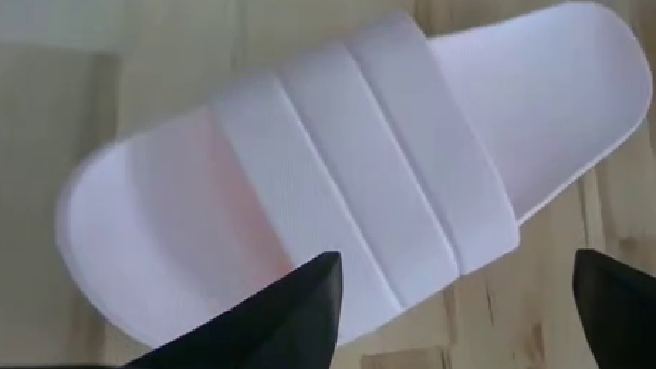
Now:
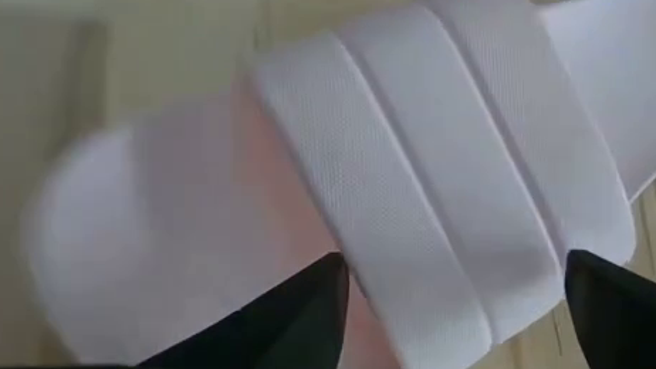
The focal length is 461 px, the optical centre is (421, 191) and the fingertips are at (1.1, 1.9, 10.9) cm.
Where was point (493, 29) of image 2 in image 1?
[394, 65]
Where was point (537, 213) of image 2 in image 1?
[435, 217]
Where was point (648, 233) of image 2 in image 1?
[586, 222]
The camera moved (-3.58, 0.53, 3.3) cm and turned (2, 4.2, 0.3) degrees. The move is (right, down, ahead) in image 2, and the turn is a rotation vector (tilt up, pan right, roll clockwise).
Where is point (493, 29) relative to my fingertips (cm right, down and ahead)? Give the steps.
In image 1: (394, 65)
Lens distortion: small
With the camera's turn undone = (394, 65) rotated by (-2, -4.2, -0.3) degrees = (360, 82)
Parallax in x = 360 - 493 = -133 px
Pixels from centre = 360 - 421 = -61 px
Depth = (focal length * move right - pixels from centre * move ahead) / parallax = (461 * (-3.58) - (-61) * 3.3) / (-133) = (-1650.38 - (-201.3)) / (-133) = -1449.08 / (-133) = 10.9 cm
Right of the camera = (x - centre x) * depth / focal length = (493 - 421) * 10.9 / 461 = 1.7 cm
Down from the camera = (y - centre y) * depth / focal length = (29 - 191) * 10.9 / 461 = -3.8 cm
Offset = (right, down, depth) - fingertips = (1.7, -3.8, 10.9) - (1.1, 1.9, 10.9) = (0.6, -5.7, 0.0) cm
Between the fingers? no
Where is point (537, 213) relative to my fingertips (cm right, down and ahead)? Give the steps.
In image 1: (435, 217)
Lens distortion: small
With the camera's turn undone = (435, 217) rotated by (-2, -4.2, -0.3) degrees = (401, 233)
Parallax in x = 401 - 537 = -136 px
Pixels from centre = 401 - 421 = -20 px
Depth = (focal length * move right - pixels from centre * move ahead) / parallax = (461 * (-3.58) - (-20) * 3.3) / (-136) = (-1650.38 - (-66)) / (-136) = -1584.38 / (-136) = 11.6 cm
Right of the camera = (x - centre x) * depth / focal length = (537 - 421) * 11.6 / 461 = 2.9 cm
Down from the camera = (y - centre y) * depth / focal length = (213 - 191) * 11.6 / 461 = 0.6 cm
Offset = (right, down, depth) - fingertips = (2.9, 0.6, 11.6) - (1.1, 1.9, 10.9) = (1.8, -1.3, 0.7) cm
Between the fingers? maybe
